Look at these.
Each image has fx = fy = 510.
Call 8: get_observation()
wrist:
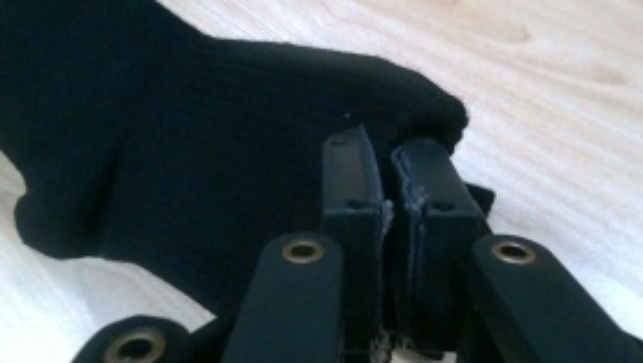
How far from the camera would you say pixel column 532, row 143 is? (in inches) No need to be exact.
~9 inches.
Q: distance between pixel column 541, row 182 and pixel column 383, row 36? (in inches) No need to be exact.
~4 inches.
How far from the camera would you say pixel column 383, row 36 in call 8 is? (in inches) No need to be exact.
~10 inches.
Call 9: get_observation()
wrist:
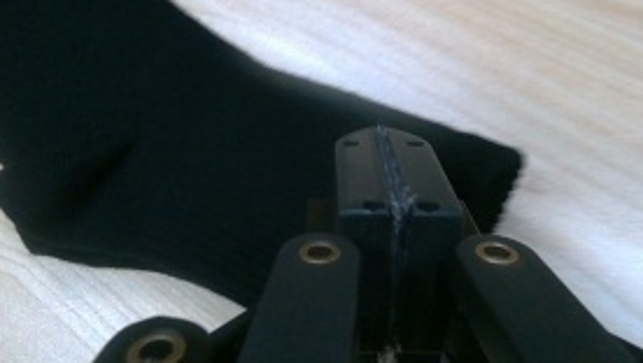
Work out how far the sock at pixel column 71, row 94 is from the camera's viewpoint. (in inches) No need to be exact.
~7 inches.
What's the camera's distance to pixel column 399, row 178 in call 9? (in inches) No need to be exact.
~4 inches.
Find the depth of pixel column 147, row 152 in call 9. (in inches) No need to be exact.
~7 inches.
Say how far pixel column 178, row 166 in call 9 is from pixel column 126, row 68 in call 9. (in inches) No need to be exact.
~2 inches.
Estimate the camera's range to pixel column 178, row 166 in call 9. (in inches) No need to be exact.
~7 inches.
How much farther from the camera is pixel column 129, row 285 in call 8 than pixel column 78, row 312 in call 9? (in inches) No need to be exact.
2 inches.
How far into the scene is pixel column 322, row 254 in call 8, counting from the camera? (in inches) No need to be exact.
~3 inches.
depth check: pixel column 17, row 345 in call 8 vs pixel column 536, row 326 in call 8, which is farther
Pixel column 17, row 345 in call 8.
